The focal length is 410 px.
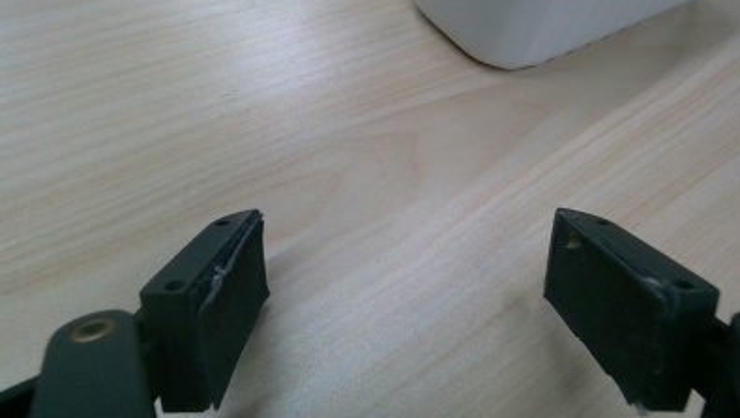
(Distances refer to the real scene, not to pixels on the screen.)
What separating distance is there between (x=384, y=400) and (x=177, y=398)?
4.8 cm

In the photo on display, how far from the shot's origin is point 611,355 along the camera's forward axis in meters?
0.075

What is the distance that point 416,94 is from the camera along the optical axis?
0.150m

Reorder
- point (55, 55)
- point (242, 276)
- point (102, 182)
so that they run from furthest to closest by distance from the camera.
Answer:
point (55, 55) → point (102, 182) → point (242, 276)

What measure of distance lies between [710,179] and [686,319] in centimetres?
10.6

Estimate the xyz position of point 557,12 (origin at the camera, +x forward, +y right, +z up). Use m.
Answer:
(0.138, 0.064, 0.067)

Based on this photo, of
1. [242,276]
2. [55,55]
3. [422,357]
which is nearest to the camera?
[242,276]

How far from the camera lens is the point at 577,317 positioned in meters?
0.085

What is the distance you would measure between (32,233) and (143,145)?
3.9 cm

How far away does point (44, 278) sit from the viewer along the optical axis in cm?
10.5

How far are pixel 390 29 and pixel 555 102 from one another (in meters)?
0.073

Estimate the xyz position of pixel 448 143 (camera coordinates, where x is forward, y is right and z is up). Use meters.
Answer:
(0.139, 0.027, 0.022)

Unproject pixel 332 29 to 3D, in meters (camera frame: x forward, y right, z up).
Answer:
(0.168, -0.016, 0.074)

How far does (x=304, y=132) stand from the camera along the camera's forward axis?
13.7 cm

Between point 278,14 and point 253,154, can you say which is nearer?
point 253,154

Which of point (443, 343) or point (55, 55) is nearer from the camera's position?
point (443, 343)

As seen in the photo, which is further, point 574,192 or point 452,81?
point 452,81

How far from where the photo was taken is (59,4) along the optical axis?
0.164 meters

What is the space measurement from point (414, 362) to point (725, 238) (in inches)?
4.20

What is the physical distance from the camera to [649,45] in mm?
177

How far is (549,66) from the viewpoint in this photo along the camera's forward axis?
0.164 meters

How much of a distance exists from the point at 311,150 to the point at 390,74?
48mm

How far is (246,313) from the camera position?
0.081m
